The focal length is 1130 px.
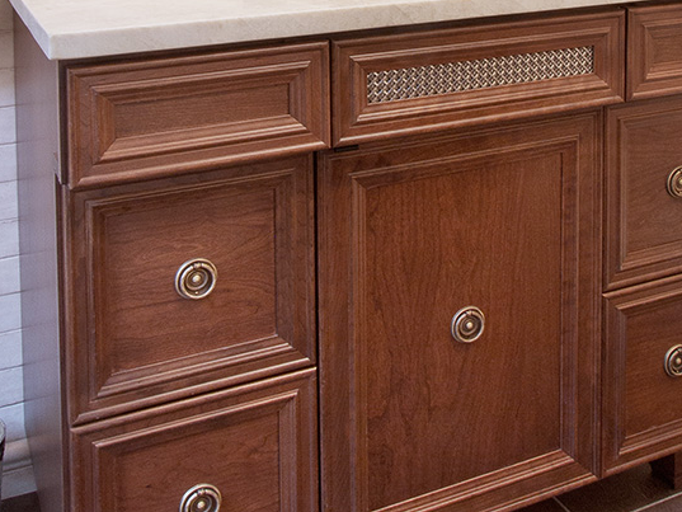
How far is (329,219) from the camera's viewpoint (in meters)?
1.70

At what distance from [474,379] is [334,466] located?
286 mm

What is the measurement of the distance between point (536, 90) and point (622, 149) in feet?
0.74

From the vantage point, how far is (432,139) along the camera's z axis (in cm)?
175

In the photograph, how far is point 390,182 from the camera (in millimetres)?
1739

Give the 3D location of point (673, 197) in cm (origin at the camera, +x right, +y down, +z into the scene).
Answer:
(60, -10, 200)

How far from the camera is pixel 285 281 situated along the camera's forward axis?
66.7 inches

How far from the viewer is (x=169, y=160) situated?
1539 millimetres

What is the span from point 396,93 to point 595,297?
56 centimetres

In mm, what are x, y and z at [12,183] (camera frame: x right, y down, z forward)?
(-613, -135, 2143)

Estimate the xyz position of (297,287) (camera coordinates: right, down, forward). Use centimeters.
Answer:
(-6, 5, 170)

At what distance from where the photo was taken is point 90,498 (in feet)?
5.37

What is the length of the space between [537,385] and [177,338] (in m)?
0.67

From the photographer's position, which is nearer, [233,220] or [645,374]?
[233,220]

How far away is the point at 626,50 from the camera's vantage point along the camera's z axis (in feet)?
6.08

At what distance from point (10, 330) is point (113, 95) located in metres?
0.87

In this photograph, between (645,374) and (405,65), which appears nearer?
(405,65)

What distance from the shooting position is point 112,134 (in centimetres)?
150

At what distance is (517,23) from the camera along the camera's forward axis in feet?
5.76

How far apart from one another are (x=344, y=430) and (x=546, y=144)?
0.57 metres

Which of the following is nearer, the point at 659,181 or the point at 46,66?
the point at 46,66
